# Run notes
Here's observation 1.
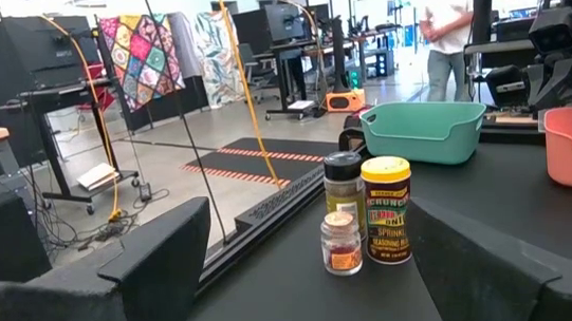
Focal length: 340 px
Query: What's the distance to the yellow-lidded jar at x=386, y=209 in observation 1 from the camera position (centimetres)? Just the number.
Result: 35.3
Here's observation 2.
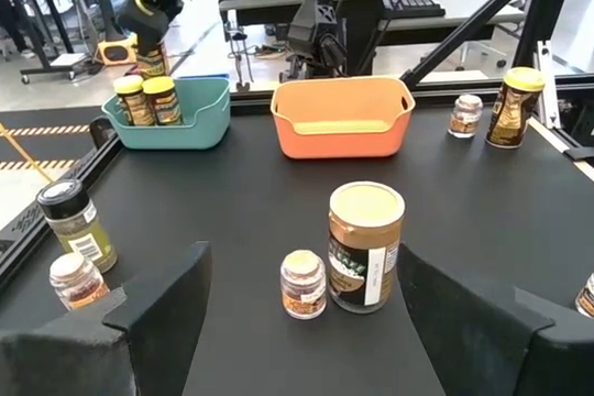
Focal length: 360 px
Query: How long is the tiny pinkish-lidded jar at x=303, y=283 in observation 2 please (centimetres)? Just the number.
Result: 6.6
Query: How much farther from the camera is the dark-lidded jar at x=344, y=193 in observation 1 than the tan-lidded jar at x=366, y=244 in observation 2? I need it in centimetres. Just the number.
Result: 11.5
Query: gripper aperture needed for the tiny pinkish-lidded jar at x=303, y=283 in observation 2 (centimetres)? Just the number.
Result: 4.0
